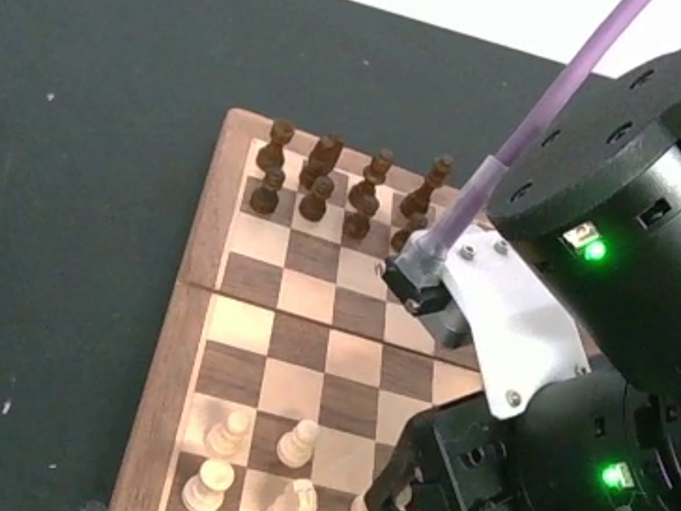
Between the surface at (348, 412) and the surface at (376, 195), the one closer to the camera is the surface at (348, 412).
Between the surface at (412, 4) and the surface at (57, 416), the one closer to the camera is the surface at (57, 416).
Between the surface at (36, 73) and the surface at (100, 480), the one closer to the camera is the surface at (100, 480).
The depth at the surface at (268, 498) is 32.0 cm.
The surface at (36, 73) and the surface at (268, 498) are 29.8 cm apart.
The estimated distance from the surface at (57, 416) to the surface at (348, 412) is 13.7 cm.
As the crow flies, the surface at (100, 480) to the surface at (412, 4) is 52.4 cm.
